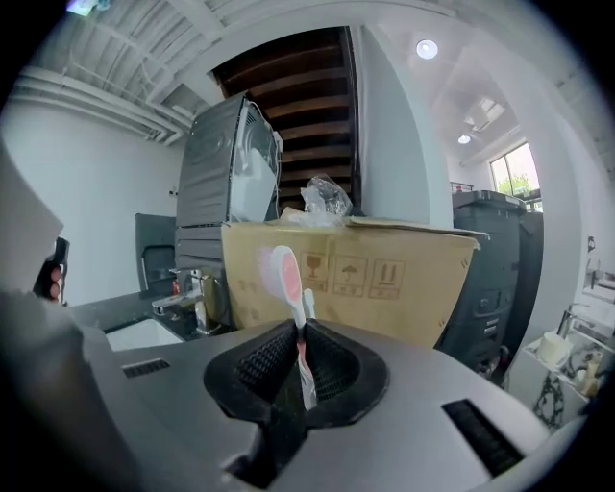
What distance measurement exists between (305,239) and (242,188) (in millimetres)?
629

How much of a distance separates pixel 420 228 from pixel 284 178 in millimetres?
2137

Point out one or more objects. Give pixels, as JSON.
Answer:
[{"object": "pink toothbrush", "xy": [286, 274]}]

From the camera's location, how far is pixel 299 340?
9.7 centimetres

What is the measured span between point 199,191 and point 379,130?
129.4 centimetres

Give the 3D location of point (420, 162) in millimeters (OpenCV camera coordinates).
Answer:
(416, -304, 409)

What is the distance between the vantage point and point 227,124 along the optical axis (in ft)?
2.05

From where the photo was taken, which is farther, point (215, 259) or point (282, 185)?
point (282, 185)

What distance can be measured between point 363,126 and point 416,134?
146.9cm

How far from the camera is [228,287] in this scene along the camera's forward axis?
13.52 inches

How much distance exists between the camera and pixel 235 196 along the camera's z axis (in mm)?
667

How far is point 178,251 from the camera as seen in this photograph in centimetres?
76.0

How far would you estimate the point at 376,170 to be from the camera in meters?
1.10

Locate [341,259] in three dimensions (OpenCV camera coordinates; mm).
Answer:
(57, 24, 232)

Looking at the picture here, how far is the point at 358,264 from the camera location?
0.23 m

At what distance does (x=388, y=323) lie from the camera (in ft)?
0.75

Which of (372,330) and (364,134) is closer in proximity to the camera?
(372,330)

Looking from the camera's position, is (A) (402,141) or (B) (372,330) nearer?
(B) (372,330)
